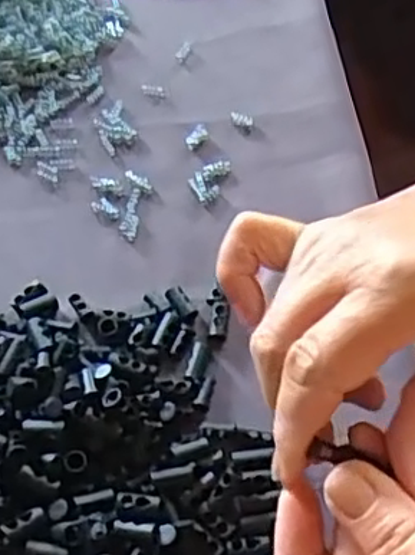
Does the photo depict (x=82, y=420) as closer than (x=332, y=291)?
No

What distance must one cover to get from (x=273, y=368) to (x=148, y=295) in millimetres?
135

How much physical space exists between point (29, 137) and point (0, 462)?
0.640 ft

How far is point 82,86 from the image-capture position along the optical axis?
0.478m

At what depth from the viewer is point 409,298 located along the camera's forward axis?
0.258m

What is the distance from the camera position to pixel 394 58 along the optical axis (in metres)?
0.873

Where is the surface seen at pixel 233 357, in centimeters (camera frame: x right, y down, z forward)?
(1.3, 3.8, 38.9)

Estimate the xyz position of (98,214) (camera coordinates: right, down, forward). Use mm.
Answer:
(-58, -34, 432)

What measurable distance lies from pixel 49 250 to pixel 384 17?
54.2cm

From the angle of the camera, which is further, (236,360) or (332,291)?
(236,360)

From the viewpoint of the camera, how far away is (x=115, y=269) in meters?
0.413

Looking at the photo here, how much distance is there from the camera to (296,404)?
0.271 m

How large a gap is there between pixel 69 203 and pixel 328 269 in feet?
0.659

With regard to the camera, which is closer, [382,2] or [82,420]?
[82,420]

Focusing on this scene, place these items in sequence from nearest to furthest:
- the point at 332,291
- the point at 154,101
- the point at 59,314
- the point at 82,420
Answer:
1. the point at 332,291
2. the point at 82,420
3. the point at 59,314
4. the point at 154,101

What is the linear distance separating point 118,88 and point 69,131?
0.134 ft

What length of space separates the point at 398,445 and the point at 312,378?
1.66 inches

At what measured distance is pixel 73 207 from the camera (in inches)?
17.20

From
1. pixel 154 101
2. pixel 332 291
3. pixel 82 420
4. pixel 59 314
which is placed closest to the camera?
pixel 332 291

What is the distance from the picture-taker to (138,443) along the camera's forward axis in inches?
14.03

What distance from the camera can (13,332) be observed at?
0.394m

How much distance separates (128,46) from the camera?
49.6 cm

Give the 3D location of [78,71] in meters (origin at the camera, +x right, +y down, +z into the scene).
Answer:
(-0.078, -0.125, 0.481)
